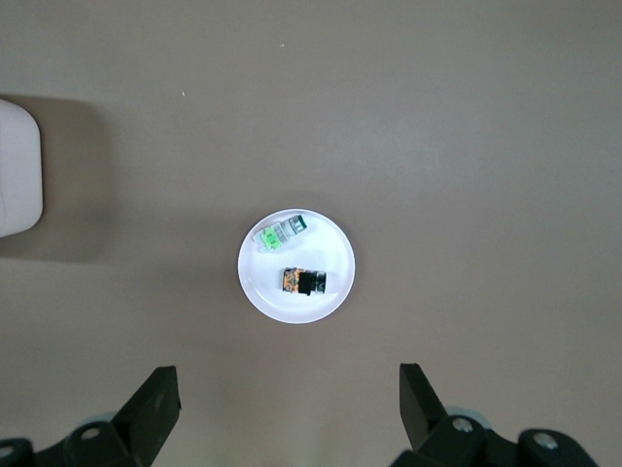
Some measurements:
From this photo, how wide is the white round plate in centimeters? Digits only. 18.4
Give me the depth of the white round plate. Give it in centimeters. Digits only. 60.2
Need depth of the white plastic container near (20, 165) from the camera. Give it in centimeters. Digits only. 53.3
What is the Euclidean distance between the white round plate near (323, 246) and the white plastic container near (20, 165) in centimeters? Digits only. 45.5
